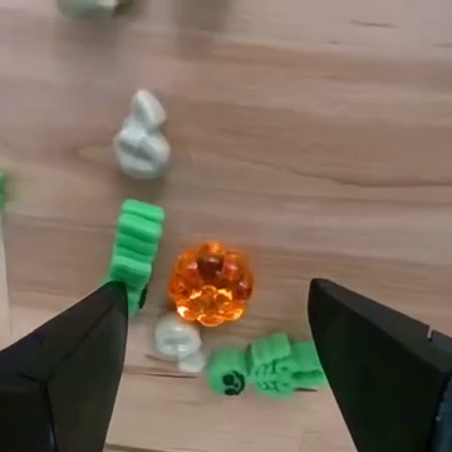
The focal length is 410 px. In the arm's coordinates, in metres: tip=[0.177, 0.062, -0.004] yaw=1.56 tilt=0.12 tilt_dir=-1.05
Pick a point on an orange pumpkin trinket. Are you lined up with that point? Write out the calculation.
Orange pumpkin trinket: at (209, 283)
Where the gripper would land: (225, 294)
Offset right in the image ≈ -0.004 m
Offset up in the image ≈ 0.004 m
Image right, in the arm's axes = (cos(yaw), sin(yaw)) = (cos(1.56), sin(1.56)) = (0.011, 1.000)
Image up, in the arm's axes = (-sin(yaw), cos(yaw)) = (-1.000, 0.011)
Move = offset right * image right + offset up * image up = -0.004 * (0.011, 1.000) + 0.004 * (-1.000, 0.011) = (-0.004, -0.004) m
New position = tip + move = (0.177, 0.062) + (-0.004, -0.004) = (0.173, 0.058) m
Length of the move = sqrt((-0.004)^2 + (-0.004)^2) = 0.006 m
Lined up (within 0.02 m)? 0.006 < 0.02, so yes
